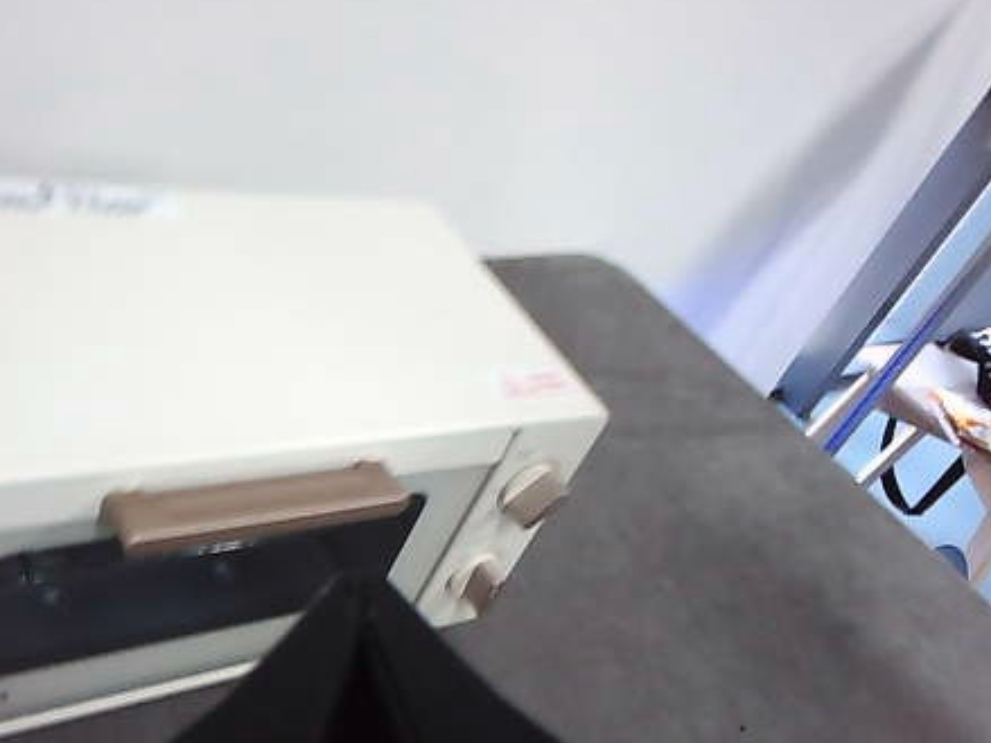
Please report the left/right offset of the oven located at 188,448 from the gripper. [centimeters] Left 7.1 cm.
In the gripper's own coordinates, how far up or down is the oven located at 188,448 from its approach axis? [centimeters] Down 9.3 cm.
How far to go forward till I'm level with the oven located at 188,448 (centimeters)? 28.0 cm.
